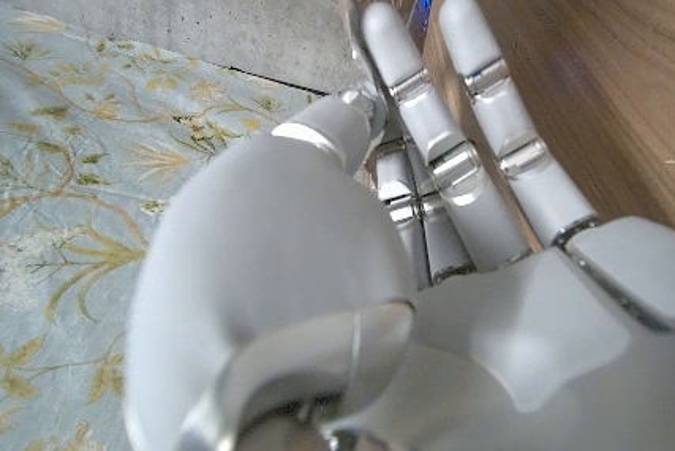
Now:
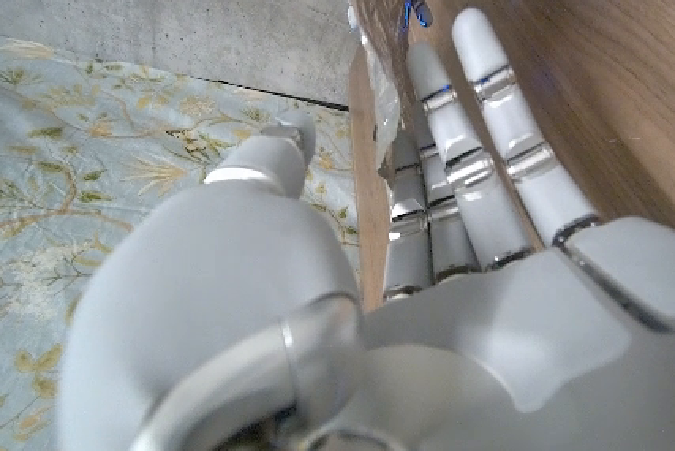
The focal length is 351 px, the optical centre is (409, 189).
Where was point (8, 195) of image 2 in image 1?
[2, 173]
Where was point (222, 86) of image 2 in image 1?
[234, 73]
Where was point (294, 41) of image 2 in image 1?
[311, 32]
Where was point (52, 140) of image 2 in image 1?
[55, 119]
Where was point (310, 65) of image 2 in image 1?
[326, 58]
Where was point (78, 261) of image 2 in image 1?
[67, 248]
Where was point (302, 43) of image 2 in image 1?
[319, 34]
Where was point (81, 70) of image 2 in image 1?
[92, 47]
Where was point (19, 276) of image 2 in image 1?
[3, 260]
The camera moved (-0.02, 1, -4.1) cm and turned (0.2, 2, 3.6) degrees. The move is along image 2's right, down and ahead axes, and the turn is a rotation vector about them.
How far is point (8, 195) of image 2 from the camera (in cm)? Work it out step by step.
Match in image 1: (2, 173)
Lens distortion: small
With the camera's turn undone = (2, 173) rotated by (-0.2, -2, -3.6) degrees = (-28, 201)
Parallax in x = -28 − 8 = -36 px
Pixels from centre = -28 − 409 = -437 px
Depth = (focal length × move right − pixels from centre × move ahead) ÷ parallax = (351 × (-0.02) − (-437) × (-4.1)) ÷ (-36) = (-7.02 − 1791.7) ÷ (-36) = -1798.72 ÷ (-36) = 50.0 cm
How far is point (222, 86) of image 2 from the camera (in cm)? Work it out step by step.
Match in image 1: (234, 73)
Lens distortion: small, but non-square pixels can throw off triangulation
Depth by eye ≈ 91.2 cm
